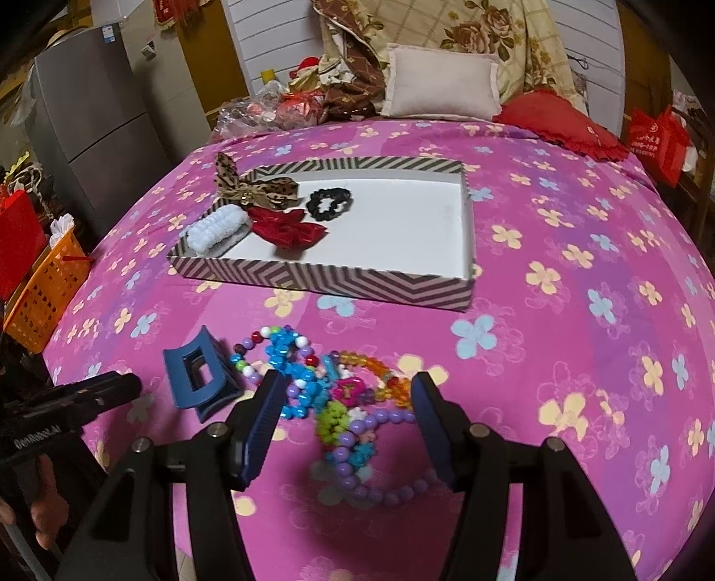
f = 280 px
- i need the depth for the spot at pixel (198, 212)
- 42.2 cm
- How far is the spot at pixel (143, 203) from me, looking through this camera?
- 59.7 cm
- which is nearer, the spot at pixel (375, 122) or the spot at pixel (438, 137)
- the spot at pixel (438, 137)
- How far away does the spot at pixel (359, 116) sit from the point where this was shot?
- 77.3 cm
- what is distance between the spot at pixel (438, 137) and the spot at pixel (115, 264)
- 68.4 cm
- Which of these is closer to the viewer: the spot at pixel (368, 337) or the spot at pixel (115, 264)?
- the spot at pixel (368, 337)
